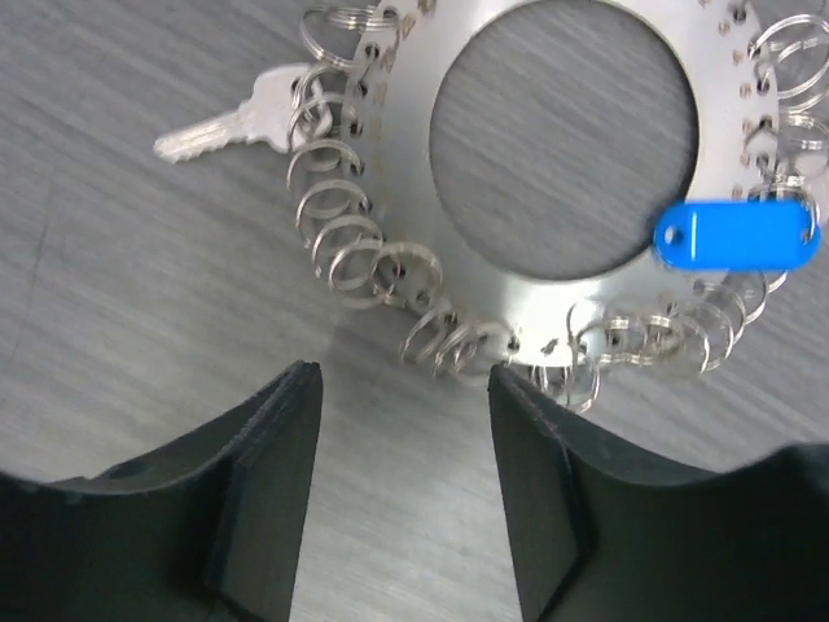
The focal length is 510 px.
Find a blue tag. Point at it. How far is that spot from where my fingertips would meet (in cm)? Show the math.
Where the fingertips would meet: at (404, 376), depth ≈ 14.9 cm
Blue tag: at (736, 236), depth ≈ 16.3 cm
Ahead = object depth - fingertip depth = 16.3 - 14.9 = 1.4 cm
Right of the fingertips ≈ 10.7 cm
Down from the fingertips ≈ -4.3 cm
Distance = sqrt(ahead^2 + right^2 + down^2) = sqrt(1.4^2 + 10.7^2 + (-4.3)^2) = 11.6 cm
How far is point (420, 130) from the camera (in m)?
0.160
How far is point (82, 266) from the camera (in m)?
0.158
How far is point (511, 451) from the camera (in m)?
0.119
